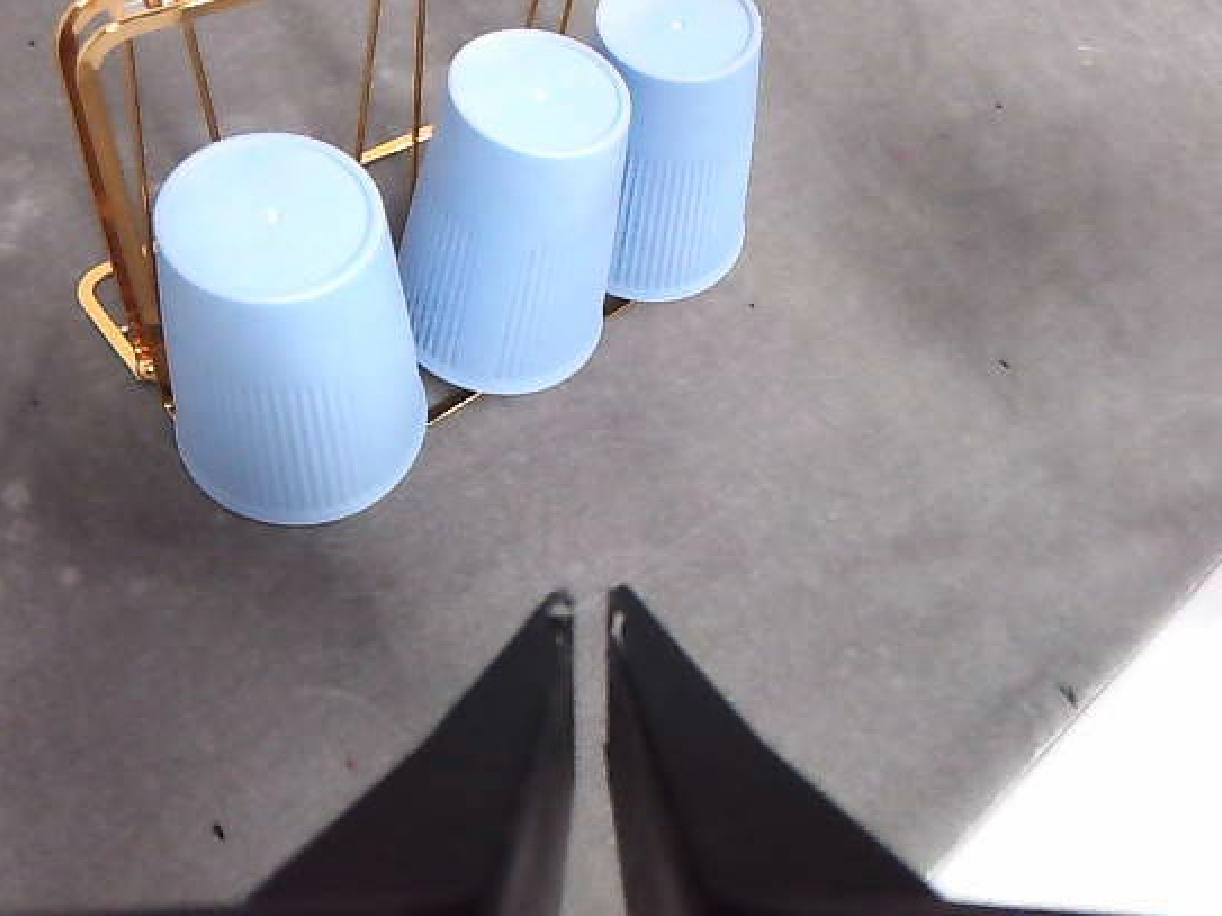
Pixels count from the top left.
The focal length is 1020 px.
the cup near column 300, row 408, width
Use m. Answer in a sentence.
The cup near column 300, row 408 measures 0.066 meters across.

